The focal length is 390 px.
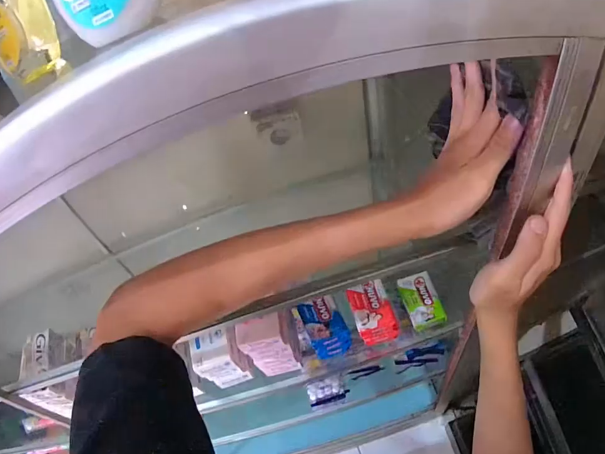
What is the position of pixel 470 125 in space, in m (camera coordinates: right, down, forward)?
(0.133, -0.087, 0.285)

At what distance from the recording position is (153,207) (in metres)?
0.742

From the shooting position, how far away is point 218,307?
0.941 feet

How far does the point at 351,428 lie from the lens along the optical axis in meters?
0.876

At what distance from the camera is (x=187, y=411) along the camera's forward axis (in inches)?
10.90

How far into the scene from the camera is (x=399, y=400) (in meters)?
0.883

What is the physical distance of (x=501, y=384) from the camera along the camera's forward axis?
0.301m

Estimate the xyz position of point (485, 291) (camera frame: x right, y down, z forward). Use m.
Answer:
(0.147, 0.050, 0.282)

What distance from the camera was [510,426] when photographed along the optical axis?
0.986ft

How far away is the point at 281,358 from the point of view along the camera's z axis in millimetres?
480

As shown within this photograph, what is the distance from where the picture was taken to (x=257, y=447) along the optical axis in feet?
2.740

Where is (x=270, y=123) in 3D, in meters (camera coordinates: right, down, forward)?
(-0.059, -0.181, 0.656)
